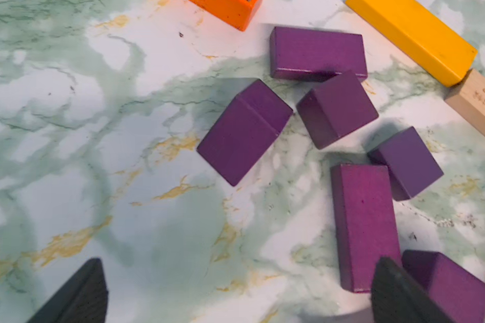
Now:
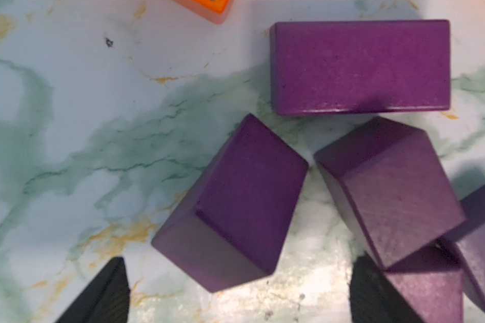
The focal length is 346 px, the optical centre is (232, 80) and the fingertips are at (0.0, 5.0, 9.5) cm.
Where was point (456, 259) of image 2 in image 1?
[383, 163]
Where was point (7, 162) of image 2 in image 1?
[112, 92]
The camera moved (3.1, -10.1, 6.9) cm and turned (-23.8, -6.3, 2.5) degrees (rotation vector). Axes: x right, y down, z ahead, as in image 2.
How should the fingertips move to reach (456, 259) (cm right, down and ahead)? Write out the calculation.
In image 1: (383, 163)
Lens distortion: small
With the camera's turn undone = (383, 163) rotated by (23.8, 6.3, -2.5) degrees = (430, 10)
Disparity in y = 10 − 259 = -249 px
Pixels from centre = 10 − 80 = -70 px
Depth = (focal length × move down − pixels from centre × move ahead) / disparity = (346 × (-10.1) − (-70) × 6.9) / (-249) = (-3494.6 − (-483)) / (-249) = -3011.6 / (-249) = 12.1 cm
Right of the camera ≈ 7.8 cm
Down from the camera ≈ 5.9 cm
From the fingertips = (right, down, depth) − fingertips = (7.8, 5.9, 12.1) − (0.0, 5.0, 9.5) = (7.8, 0.9, 2.6) cm
Between the fingers? no
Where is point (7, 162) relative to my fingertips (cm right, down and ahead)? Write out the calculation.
In image 1: (112, 92)
Lens distortion: small
With the camera's turn undone = (112, 92) rotated by (23.8, 6.3, -2.5) degrees = (144, -52)
Disparity in y = -52 − 162 = -214 px
Pixels from centre = -52 − 80 = -132 px
Depth = (focal length × move down − pixels from centre × move ahead) / disparity = (346 × (-10.1) − (-132) × 6.9) / (-214) = (-3494.6 − (-910.8)) / (-214) = -2583.8 / (-214) = 12.1 cm
Right of the camera ≈ -7.9 cm
Down from the camera ≈ 2.7 cm
From the fingertips = (right, down, depth) − fingertips = (-7.9, 2.7, 12.1) − (0.0, 5.0, 9.5) = (-7.9, -2.3, 2.6) cm
Between the fingers? no
